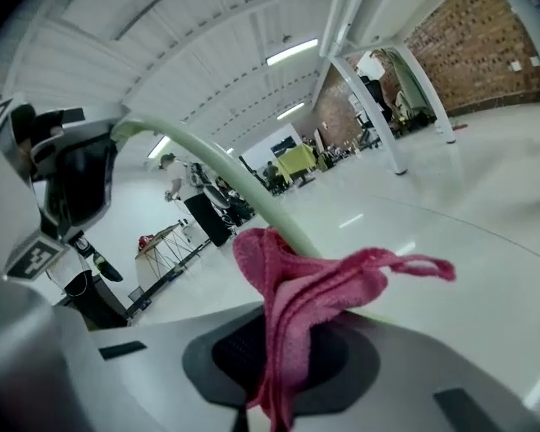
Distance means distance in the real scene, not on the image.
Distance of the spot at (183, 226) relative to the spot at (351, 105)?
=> They're about 5.53 metres apart.
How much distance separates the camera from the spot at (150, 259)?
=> The spot at (150, 259) sits about 2.53 metres away.
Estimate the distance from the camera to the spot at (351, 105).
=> About 3.24 metres.
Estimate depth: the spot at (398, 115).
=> About 1.68 metres from the camera.
